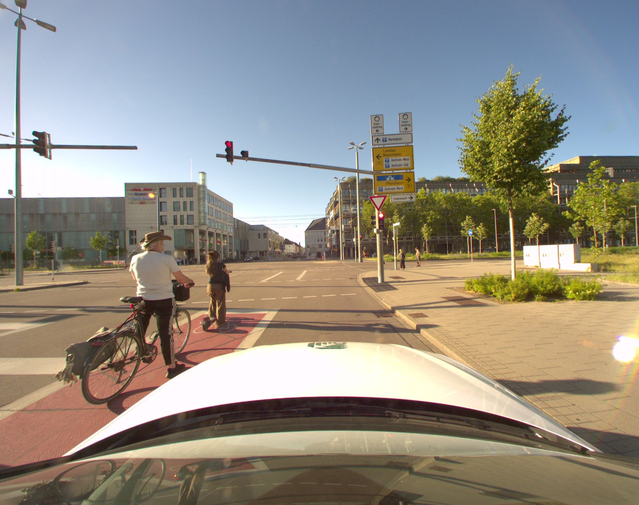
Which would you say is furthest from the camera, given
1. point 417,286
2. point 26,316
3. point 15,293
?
point 15,293

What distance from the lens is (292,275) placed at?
15923 mm

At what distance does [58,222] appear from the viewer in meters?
59.1

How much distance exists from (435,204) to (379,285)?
5339 centimetres

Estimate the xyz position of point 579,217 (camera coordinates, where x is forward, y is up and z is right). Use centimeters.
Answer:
(1778, 249, 1904)

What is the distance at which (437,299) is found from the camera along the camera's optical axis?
6.92 metres

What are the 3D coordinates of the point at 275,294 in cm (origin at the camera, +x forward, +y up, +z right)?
(877, -156, -177)

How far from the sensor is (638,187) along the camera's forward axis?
6008 cm

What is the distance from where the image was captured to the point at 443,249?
7249cm

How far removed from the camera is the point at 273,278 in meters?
14.2

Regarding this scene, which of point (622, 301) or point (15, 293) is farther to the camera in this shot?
point (15, 293)

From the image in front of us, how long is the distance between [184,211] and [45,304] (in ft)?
201

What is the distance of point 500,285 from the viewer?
6627 mm

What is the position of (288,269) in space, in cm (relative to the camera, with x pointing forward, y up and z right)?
(2221, -165, -331)

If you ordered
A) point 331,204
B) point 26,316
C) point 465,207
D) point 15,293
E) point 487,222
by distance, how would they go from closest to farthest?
1. point 26,316
2. point 15,293
3. point 487,222
4. point 465,207
5. point 331,204

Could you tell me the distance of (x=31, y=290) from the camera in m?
10.9

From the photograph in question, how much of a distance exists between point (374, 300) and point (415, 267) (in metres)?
13.6

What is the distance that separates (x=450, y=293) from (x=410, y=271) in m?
9.03

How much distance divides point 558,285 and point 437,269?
10.6 metres

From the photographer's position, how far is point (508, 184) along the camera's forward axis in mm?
7293

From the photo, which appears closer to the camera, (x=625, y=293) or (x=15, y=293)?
(x=625, y=293)

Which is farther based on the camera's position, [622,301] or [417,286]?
[417,286]

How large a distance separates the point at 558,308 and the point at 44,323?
11385 millimetres
